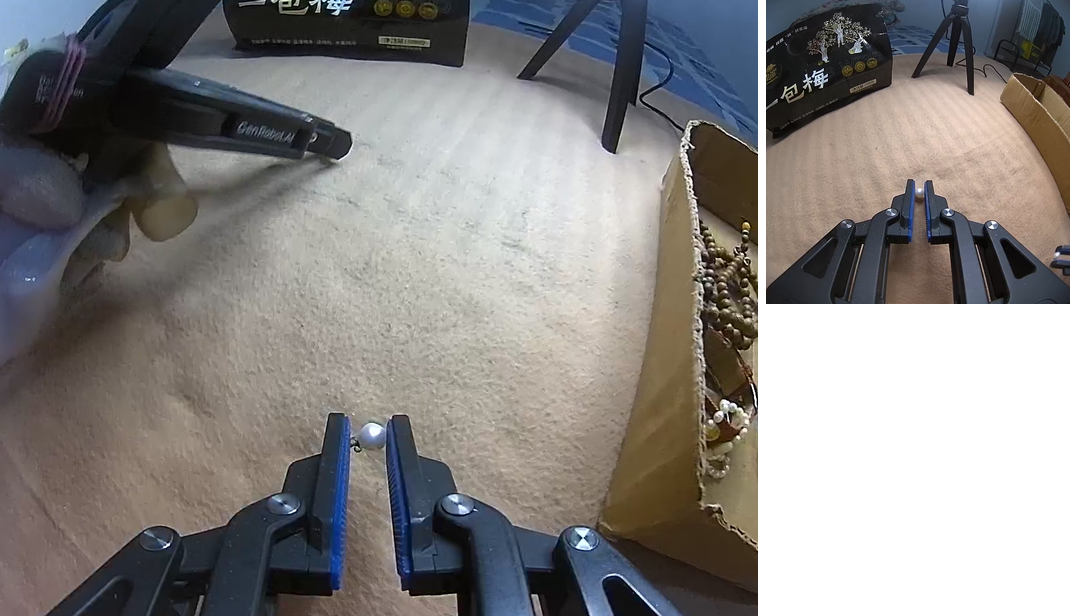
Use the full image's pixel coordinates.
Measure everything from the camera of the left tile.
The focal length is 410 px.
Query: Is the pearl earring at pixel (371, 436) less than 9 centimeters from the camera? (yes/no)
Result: no
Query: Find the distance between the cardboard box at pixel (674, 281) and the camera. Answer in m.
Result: 0.142 meters
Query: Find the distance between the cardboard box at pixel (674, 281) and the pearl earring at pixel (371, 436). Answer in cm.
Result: 14.1 centimeters
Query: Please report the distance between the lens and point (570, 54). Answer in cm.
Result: 38.2 centimeters
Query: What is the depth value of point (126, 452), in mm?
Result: 136 millimeters
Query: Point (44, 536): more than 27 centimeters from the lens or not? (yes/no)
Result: no
